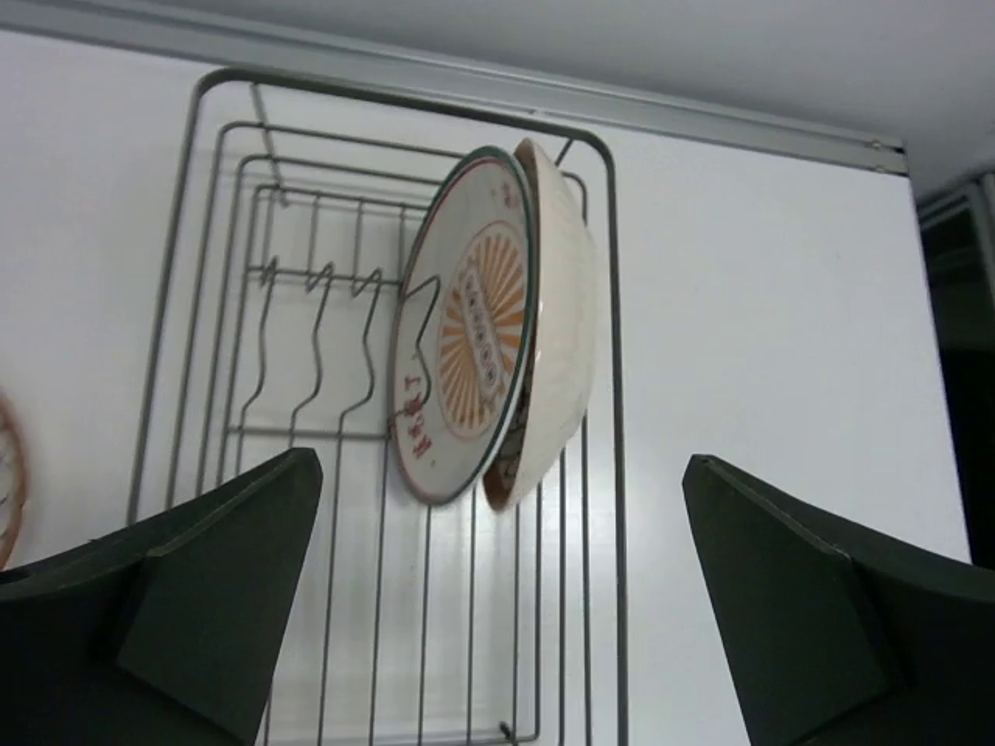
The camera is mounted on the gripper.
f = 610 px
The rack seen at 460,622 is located twelve inches from the end effector's fingertips.
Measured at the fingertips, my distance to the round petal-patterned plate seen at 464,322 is eight inches.
